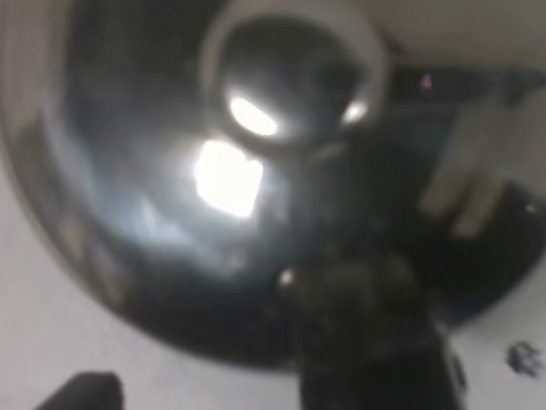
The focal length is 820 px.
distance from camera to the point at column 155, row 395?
0.212 metres
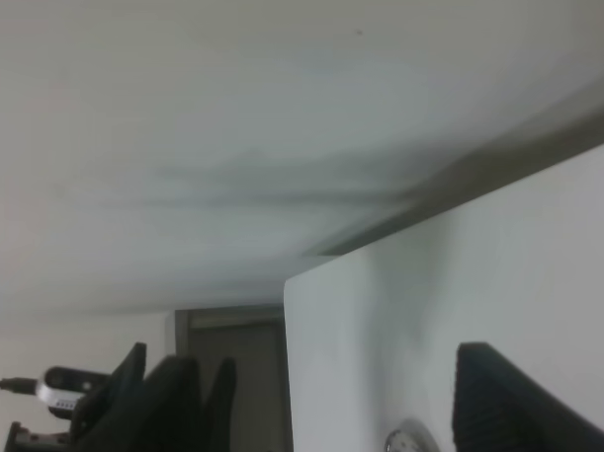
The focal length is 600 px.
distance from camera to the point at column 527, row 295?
0.333 metres
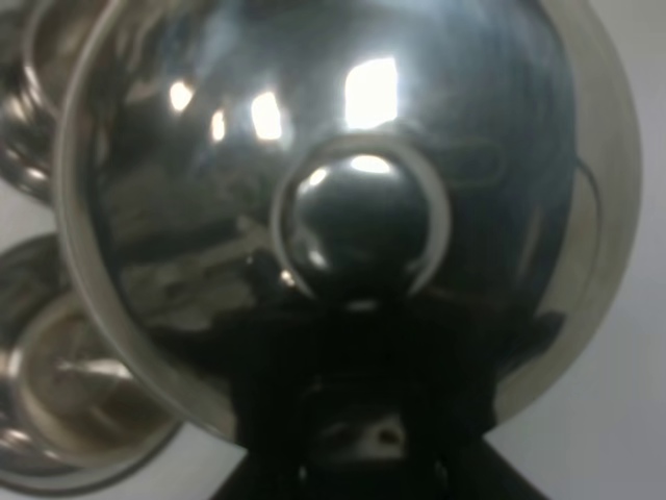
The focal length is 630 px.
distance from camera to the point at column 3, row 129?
0.233 metres
